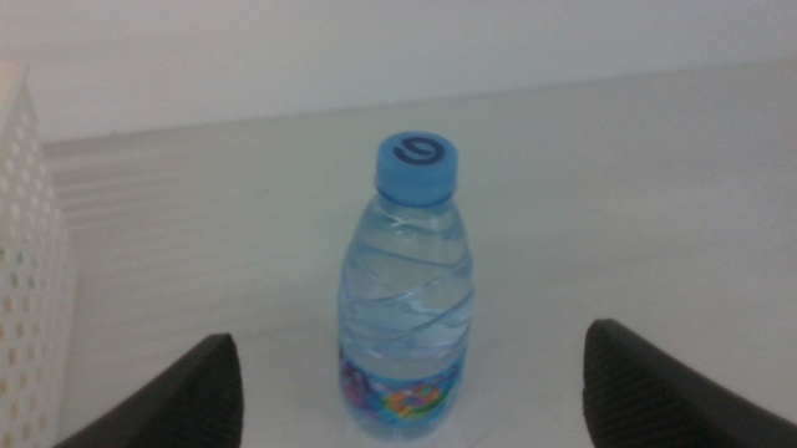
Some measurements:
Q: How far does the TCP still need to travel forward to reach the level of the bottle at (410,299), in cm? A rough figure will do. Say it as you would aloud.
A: Ten centimetres
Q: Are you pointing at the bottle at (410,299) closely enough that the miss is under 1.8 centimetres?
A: No
